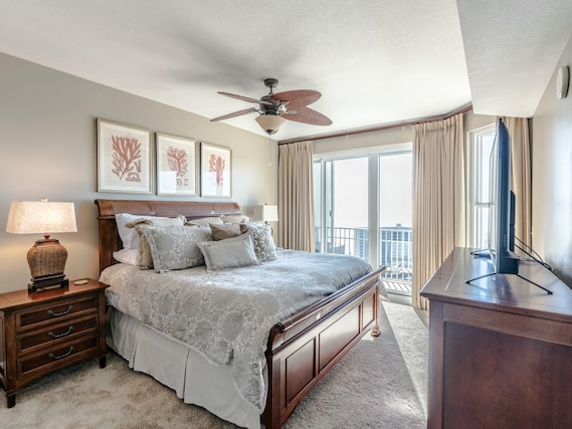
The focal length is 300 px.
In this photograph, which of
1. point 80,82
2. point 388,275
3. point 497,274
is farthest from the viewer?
point 388,275

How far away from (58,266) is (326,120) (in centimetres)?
275

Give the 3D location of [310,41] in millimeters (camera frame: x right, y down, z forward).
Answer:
(178, -1299, 2232)

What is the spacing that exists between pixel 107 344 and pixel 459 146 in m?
4.56

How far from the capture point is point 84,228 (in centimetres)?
290

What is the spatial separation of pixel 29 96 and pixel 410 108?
4.01 m

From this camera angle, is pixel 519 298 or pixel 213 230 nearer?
pixel 519 298

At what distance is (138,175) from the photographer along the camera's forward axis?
10.9ft

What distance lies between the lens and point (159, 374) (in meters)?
2.27

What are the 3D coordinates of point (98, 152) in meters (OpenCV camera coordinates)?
(-1.92, -0.64, 2.98)

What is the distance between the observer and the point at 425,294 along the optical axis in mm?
1291

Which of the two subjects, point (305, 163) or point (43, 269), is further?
point (305, 163)

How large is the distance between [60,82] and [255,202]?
2.99 metres

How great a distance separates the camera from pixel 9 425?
6.01 ft

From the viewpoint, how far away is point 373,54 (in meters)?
2.44

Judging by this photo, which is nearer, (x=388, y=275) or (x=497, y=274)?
(x=497, y=274)

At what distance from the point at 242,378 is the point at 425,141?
148 inches

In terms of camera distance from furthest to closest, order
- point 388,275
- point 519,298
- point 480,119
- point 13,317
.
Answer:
point 388,275 > point 480,119 > point 13,317 > point 519,298

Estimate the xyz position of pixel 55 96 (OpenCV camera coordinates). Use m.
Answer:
(-2.12, -1.08, 2.68)

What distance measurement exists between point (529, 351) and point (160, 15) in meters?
2.61

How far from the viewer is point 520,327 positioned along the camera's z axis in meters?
1.08

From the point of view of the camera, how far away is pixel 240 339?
171 centimetres

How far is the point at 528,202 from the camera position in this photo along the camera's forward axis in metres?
2.81
